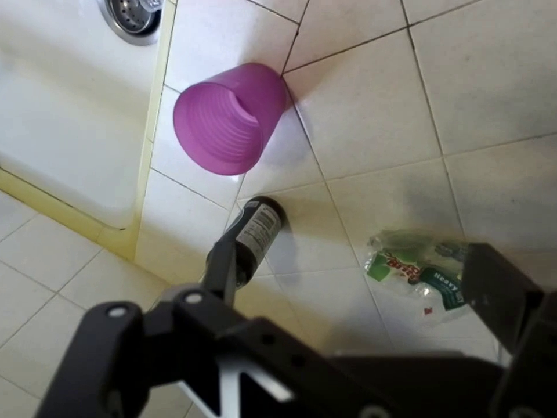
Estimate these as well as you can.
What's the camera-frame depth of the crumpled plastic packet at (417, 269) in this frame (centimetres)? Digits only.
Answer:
40.4
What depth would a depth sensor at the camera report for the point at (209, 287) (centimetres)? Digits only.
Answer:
12.7
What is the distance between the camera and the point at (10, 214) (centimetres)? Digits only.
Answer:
59.3
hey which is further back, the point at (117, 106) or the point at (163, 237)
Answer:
point at (117, 106)
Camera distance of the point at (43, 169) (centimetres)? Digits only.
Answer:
62.2
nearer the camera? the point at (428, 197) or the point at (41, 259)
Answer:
point at (428, 197)
